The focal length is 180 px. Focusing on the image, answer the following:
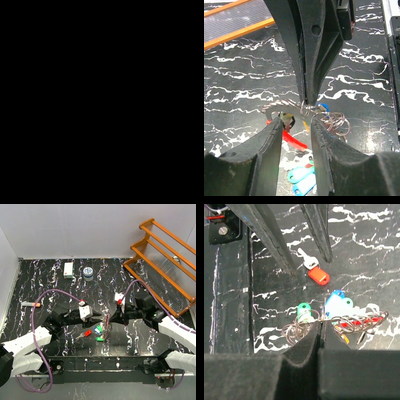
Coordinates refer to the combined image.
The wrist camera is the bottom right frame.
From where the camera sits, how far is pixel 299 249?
344 mm

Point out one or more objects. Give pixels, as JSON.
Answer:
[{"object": "keyring", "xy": [360, 321]}]

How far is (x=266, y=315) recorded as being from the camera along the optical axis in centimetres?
32.2

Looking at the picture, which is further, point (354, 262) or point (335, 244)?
point (335, 244)

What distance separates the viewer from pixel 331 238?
335 millimetres

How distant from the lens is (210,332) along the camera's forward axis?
339 millimetres

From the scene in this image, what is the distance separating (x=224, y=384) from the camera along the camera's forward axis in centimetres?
3.2

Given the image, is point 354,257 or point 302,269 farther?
point 302,269

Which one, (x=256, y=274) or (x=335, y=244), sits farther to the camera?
(x=256, y=274)

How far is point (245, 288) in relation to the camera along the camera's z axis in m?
0.353

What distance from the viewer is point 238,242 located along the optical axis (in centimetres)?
39.2

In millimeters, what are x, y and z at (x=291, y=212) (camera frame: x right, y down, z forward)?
(-19, -186, 378)

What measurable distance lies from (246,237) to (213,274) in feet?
0.323

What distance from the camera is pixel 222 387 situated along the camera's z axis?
1.26 inches

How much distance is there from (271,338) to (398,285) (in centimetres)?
23.1

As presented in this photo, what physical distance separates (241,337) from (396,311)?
265mm

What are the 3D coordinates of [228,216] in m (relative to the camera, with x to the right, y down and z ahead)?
(-0.156, -0.183, 0.411)

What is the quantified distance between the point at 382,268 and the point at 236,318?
273mm
